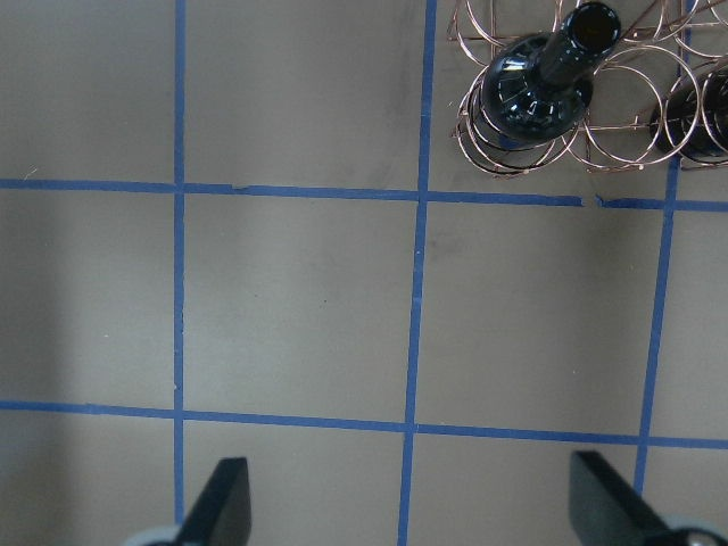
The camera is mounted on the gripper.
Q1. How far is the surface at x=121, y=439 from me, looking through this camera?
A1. 56.8 cm.

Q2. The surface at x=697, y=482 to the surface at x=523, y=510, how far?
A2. 18.0 cm.

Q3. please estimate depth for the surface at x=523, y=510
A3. 55.3 cm.

